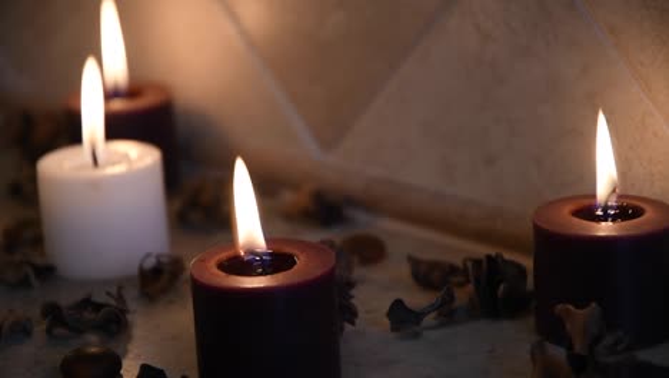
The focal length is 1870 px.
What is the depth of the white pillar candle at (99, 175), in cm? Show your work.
Opposite edges: (90, 55), (109, 278)
True size ≈ 8.4 cm
Apparent size = √((109 − 90)² + (278 − 55)²) = 224 px
Depth = focal length × true size / apparent size = 1870 × 8.4 / 224 = 70.1 cm
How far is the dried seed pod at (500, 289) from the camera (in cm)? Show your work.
Opposite edges: (468, 279), (527, 279)
True size ≈ 2.0 cm
Apparent size = 527 − 468 = 59 px
Depth = focal length × true size / apparent size = 1870 × 2.0 / 59 = 63.4 cm
